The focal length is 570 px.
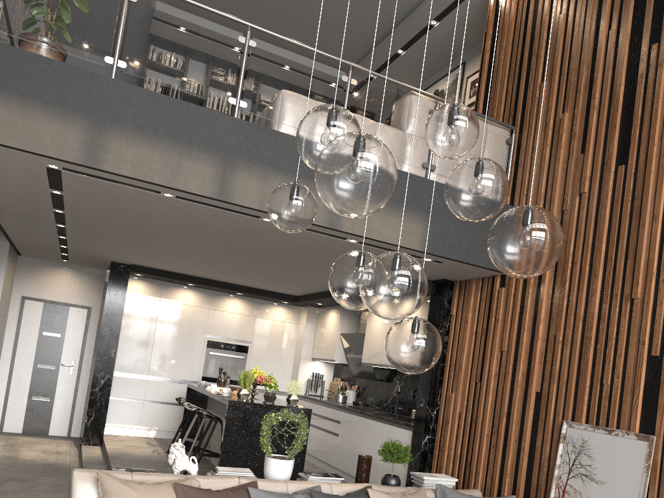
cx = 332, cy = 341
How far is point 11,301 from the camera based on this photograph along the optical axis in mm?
8511

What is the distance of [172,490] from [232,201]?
1992 mm

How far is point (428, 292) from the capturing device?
6058 millimetres

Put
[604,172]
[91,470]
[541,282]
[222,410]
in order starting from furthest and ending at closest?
1. [222,410]
2. [541,282]
3. [604,172]
4. [91,470]

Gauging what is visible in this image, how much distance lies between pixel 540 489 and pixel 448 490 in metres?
0.75

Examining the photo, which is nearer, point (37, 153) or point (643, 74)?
point (37, 153)

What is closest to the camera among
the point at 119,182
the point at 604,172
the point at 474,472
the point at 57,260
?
the point at 119,182

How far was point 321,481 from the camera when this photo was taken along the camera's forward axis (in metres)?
4.16

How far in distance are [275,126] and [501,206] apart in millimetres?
2655

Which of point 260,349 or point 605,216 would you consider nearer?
point 605,216

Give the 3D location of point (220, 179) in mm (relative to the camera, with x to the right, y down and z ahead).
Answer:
(-775, -1129, 3954)

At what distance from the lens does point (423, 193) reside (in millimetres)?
4643

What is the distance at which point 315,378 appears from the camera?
29.6 feet

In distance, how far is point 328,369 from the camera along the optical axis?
9.17 meters

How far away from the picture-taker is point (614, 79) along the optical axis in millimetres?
4293

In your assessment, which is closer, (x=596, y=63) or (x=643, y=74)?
(x=643, y=74)

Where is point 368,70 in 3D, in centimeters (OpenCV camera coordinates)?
(29, -215, 450)

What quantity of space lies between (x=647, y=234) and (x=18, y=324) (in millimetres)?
8315

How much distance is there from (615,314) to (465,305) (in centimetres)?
171

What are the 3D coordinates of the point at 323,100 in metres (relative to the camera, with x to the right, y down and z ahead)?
(-0.06, -1.85, 4.36)

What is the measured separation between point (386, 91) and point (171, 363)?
210 inches

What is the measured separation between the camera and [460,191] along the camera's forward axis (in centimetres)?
206

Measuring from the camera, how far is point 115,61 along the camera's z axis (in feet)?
12.2
